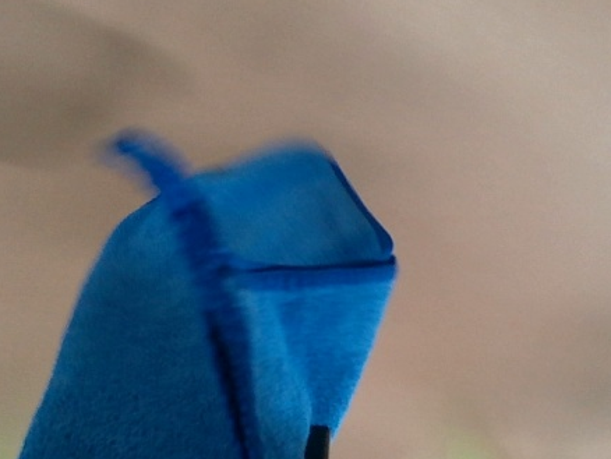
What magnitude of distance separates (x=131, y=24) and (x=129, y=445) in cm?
28.4

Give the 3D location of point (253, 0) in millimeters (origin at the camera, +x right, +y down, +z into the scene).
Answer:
(-36, -161, 397)

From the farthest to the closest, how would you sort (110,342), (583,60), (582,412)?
(582,412), (583,60), (110,342)

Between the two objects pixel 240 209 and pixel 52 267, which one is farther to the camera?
pixel 52 267

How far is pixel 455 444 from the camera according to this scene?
806 mm

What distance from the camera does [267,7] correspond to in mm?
402

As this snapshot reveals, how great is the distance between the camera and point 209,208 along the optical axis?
25.0 centimetres

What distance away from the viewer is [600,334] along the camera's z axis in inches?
29.53

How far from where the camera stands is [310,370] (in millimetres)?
264

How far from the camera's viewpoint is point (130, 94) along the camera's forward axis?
0.409 meters

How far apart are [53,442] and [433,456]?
0.708 metres

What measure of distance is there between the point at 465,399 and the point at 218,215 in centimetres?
56.4

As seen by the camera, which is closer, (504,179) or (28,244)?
(28,244)

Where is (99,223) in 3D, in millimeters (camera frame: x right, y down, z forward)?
(-170, -4, 457)

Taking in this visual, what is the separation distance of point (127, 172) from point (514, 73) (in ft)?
1.124

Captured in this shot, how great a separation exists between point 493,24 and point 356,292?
28.6cm

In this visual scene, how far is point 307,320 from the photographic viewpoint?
0.279m

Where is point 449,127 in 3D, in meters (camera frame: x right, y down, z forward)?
(0.132, -0.092, 0.496)

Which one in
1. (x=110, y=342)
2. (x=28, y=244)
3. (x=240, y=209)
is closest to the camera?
(x=110, y=342)

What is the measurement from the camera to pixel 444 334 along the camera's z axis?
653 millimetres

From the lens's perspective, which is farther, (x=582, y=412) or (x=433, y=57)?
(x=582, y=412)

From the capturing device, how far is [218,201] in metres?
0.248

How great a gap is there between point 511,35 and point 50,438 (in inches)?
17.65
